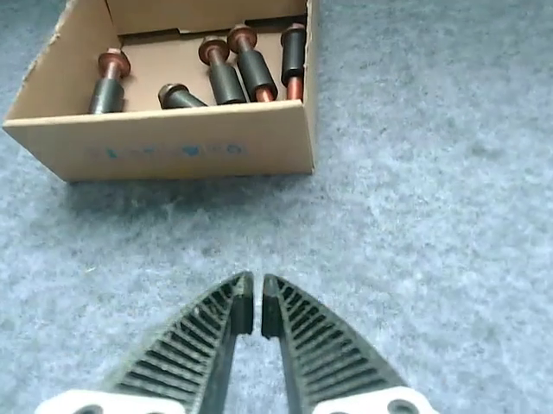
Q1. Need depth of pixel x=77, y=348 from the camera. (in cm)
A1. ~18.3cm

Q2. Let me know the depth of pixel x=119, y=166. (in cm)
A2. ~21.8cm

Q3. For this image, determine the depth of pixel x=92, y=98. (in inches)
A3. ~9.7in

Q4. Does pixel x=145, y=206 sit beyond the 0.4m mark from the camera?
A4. no

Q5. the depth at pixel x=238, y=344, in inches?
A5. ~6.8in

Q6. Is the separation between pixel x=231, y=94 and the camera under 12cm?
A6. no

